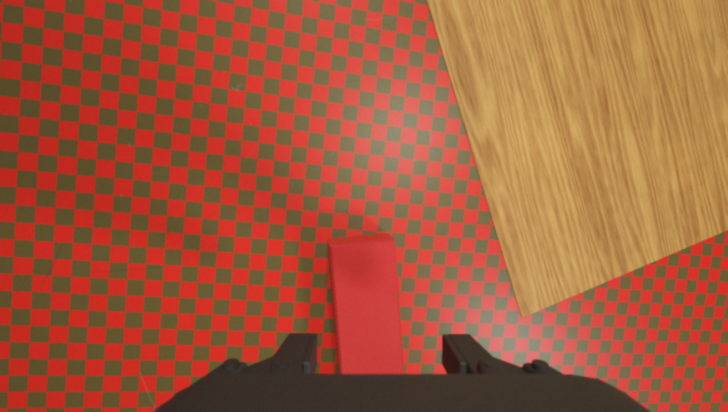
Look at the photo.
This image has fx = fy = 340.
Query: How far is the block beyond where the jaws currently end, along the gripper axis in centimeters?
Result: About 3.1 cm
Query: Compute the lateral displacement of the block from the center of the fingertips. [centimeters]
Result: Left by 0.4 cm
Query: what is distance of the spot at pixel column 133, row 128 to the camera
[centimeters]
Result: About 16.0 cm
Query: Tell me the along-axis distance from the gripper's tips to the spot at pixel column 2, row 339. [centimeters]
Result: About 3.1 cm
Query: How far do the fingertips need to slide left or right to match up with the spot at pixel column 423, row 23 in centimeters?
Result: Right by 2.6 cm
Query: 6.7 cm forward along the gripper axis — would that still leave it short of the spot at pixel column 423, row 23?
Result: No
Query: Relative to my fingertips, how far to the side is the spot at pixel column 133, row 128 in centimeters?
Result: Left by 11.5 cm
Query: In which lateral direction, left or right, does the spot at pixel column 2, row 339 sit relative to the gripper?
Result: Left
